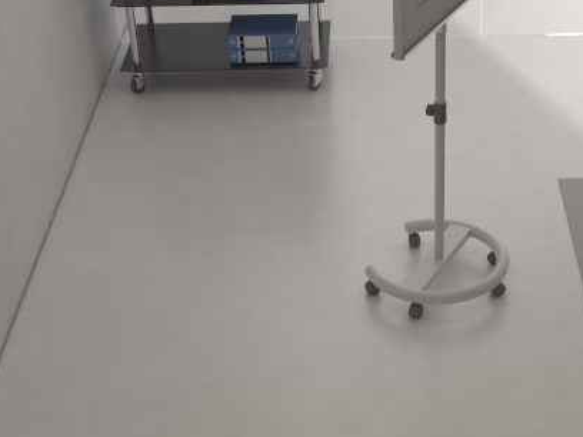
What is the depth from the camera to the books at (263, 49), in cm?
611.0
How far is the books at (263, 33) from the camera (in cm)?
606.8
